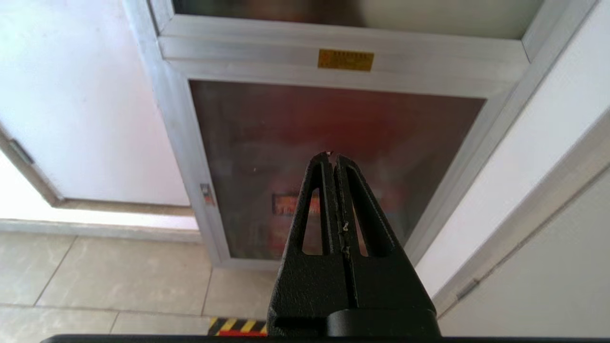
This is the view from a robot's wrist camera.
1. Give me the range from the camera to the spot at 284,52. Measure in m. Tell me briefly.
The distance from the camera to the spot at 284,52 is 0.517 m.
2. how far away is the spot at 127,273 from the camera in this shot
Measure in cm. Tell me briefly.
From the lens, the spot at 127,273 is about 116.3 cm away.
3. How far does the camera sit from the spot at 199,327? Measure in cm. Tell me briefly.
The spot at 199,327 sits 105.5 cm from the camera.
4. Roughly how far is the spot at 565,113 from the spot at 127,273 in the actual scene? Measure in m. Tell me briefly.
The real-world distance between the spot at 565,113 and the spot at 127,273 is approximately 1.370 m.
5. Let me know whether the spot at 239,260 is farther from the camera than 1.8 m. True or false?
false
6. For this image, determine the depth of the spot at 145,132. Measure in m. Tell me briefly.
The z-distance from the camera to the spot at 145,132 is 0.911 m.
